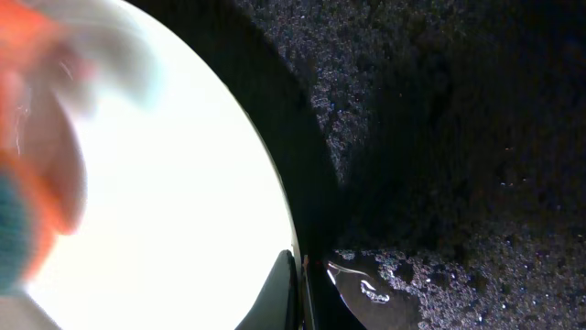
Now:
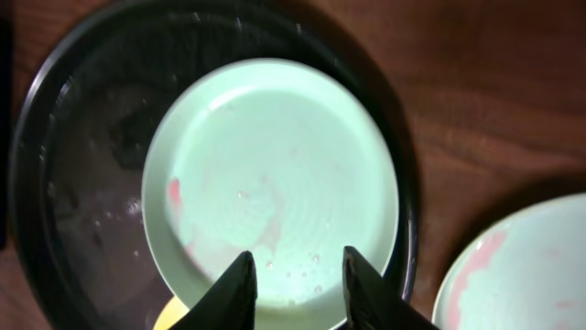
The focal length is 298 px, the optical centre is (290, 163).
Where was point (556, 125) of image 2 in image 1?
out of view
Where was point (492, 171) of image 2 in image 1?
out of view
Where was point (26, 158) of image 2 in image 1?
out of view
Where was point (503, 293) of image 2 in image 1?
out of view
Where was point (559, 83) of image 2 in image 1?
out of view
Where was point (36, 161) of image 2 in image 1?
out of view
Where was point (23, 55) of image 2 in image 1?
out of view
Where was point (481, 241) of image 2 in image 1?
out of view
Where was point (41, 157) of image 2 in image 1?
out of view
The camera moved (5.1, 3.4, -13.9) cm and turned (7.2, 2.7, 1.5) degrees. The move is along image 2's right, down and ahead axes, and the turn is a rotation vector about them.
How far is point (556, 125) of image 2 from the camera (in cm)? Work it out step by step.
In image 1: out of view, so can't triangulate
Estimated depth ≈ 18.2 cm
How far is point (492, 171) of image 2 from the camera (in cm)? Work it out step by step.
In image 1: out of view, so can't triangulate
Estimated depth ≈ 19.4 cm
